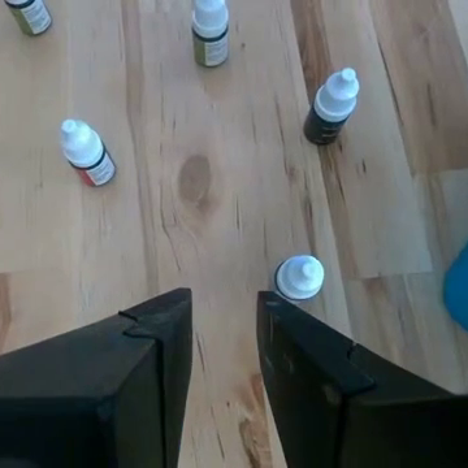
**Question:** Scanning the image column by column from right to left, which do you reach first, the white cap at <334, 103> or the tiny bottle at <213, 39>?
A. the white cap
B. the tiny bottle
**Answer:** A

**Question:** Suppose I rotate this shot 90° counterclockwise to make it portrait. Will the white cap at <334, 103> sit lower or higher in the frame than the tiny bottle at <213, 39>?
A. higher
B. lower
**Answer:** A

